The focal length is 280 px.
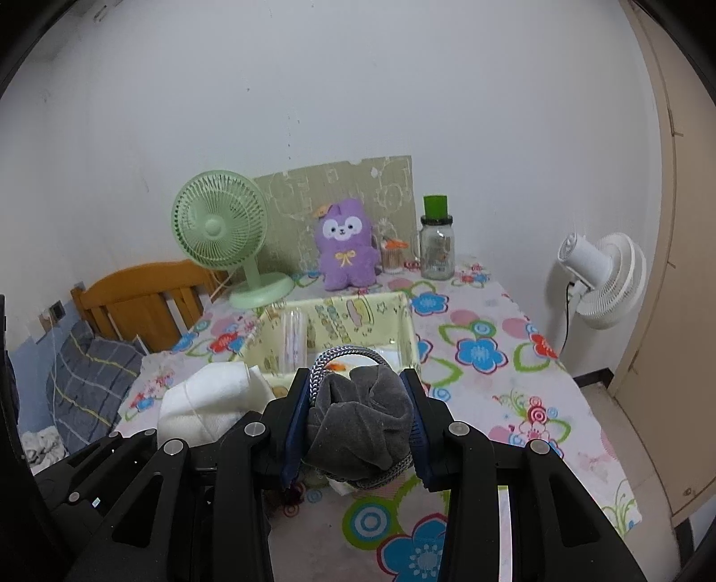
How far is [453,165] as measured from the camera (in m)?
0.602

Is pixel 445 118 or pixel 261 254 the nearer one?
pixel 445 118

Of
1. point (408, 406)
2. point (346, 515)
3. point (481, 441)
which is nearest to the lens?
point (481, 441)

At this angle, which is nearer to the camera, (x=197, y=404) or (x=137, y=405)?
(x=197, y=404)

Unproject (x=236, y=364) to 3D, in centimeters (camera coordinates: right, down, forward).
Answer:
(-5.9, 2.8, 12.6)

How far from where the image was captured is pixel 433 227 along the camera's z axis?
55.2 cm

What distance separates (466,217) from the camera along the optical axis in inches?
26.21

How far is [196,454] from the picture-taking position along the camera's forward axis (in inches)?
2.60

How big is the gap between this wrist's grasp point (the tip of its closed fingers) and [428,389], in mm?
235

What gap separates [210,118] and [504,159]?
79.7 centimetres

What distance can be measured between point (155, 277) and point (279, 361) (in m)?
0.703

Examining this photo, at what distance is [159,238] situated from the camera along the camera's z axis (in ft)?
2.312

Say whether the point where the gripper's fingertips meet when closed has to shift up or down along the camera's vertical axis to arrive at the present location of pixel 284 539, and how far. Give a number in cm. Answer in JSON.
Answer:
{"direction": "down", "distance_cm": 18.0}

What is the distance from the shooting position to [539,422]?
24.9cm

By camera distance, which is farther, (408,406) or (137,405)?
(137,405)

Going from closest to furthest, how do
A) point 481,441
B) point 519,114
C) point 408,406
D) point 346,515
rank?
point 481,441, point 408,406, point 346,515, point 519,114

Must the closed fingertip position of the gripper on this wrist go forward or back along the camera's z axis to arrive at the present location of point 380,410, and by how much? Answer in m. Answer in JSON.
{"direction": "back", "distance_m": 0.034}

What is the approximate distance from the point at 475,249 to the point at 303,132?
0.553 meters

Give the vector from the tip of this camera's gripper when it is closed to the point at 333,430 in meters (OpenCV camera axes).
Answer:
(-0.009, 0.006, -0.042)

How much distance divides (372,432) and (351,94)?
2.331 ft

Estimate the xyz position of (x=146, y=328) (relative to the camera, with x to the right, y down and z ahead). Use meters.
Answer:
(-0.817, 0.085, 0.848)

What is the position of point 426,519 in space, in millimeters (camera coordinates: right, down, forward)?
(64, 193, 190)

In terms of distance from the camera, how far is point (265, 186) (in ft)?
2.125

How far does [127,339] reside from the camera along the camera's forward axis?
879 millimetres

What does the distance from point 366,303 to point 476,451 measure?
0.311 meters

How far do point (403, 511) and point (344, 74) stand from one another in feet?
2.680

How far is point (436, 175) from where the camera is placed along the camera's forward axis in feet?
2.031
